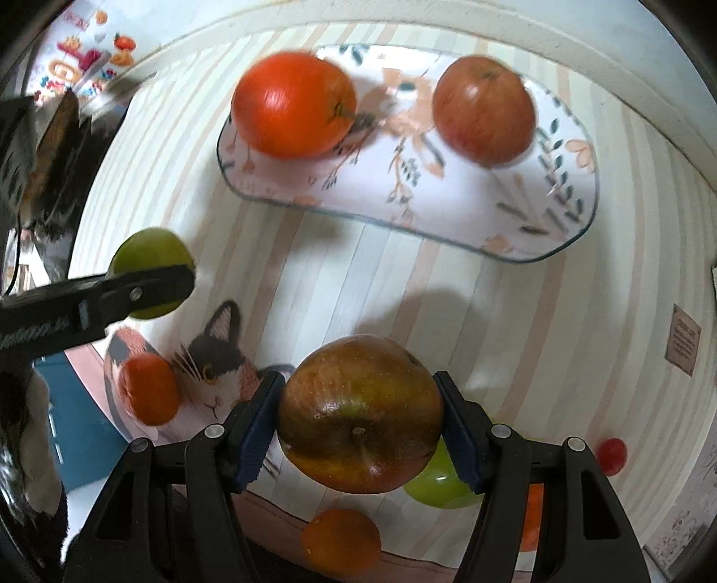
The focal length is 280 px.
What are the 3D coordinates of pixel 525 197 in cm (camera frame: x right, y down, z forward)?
(10.7, -6.8, 14.3)

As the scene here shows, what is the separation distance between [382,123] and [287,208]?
92 mm

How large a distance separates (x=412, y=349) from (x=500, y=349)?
55 mm

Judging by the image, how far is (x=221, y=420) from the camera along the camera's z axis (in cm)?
19.1

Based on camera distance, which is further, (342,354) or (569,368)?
(569,368)

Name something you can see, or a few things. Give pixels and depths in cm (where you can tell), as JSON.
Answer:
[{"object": "red apple", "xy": [484, 110], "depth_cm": 9.6}, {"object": "orange-red fruit", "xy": [294, 103], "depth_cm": 11.4}, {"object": "floral glass plate", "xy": [448, 202]}, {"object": "cat-print mat", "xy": [210, 358], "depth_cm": 19.6}, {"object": "orange", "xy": [149, 390], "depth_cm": 16.3}, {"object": "brownish red-green apple", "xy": [358, 412], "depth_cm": 8.5}]

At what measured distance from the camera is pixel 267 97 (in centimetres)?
11.1

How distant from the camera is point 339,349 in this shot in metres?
0.10

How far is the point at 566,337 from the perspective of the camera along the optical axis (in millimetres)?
142

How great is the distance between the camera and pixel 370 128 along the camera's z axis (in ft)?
0.55

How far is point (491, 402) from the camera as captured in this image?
5.96 inches

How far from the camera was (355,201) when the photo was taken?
159 mm

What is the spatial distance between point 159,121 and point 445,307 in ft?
1.36

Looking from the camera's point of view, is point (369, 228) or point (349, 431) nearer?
point (349, 431)

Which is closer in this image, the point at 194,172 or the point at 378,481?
the point at 378,481

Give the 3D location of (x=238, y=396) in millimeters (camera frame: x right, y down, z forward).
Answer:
(-90, 69, 188)

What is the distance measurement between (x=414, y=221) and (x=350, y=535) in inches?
7.64

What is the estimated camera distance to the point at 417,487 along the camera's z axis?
116mm
